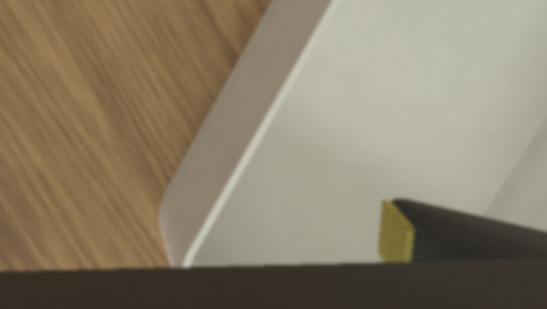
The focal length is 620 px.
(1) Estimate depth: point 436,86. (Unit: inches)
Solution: Maybe 15.1 inches.
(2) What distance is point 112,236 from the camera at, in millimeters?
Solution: Point 112,236 sits about 357 millimeters away.
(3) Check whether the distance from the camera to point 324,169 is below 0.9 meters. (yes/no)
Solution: yes
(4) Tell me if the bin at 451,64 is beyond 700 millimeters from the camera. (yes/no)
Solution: no
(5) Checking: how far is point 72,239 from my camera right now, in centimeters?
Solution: The depth is 35.0 centimeters.
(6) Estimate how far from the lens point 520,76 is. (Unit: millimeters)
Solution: Around 398 millimeters.
